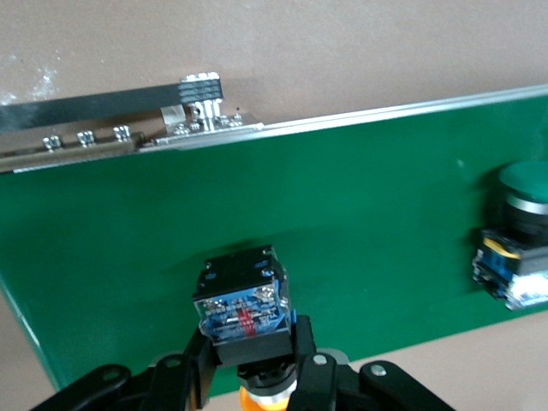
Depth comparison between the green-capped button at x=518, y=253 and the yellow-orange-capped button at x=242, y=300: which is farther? green-capped button
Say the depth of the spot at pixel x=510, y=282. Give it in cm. 18.1
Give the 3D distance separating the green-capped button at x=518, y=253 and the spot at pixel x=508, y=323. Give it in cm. 22.1
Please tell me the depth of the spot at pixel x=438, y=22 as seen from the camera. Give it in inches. 8.5
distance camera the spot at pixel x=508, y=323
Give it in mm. 339
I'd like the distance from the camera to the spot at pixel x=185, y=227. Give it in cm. 15.6
